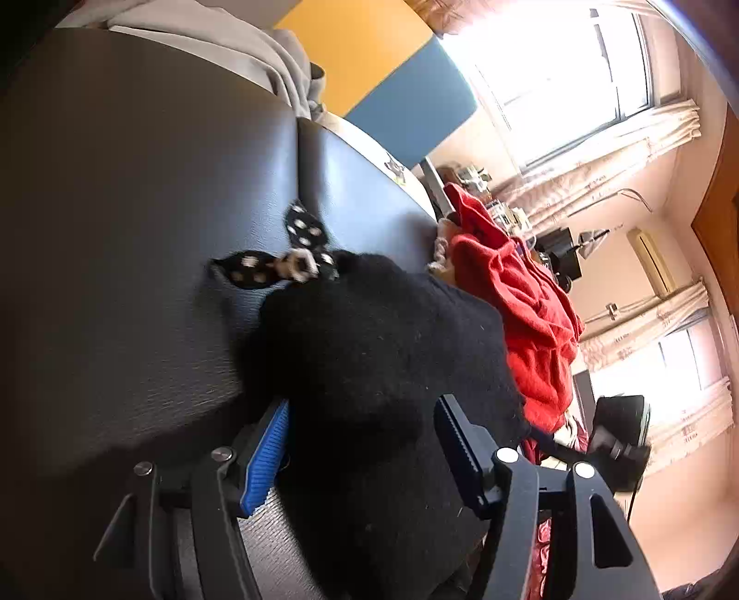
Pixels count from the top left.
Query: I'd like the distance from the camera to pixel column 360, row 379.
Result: 4.8 inches
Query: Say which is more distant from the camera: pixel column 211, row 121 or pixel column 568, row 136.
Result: pixel column 568, row 136
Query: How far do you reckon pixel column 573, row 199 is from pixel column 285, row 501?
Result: 80.1 inches
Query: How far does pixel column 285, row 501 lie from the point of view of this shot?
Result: 4.6 inches
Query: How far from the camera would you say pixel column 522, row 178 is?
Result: 57.4 inches
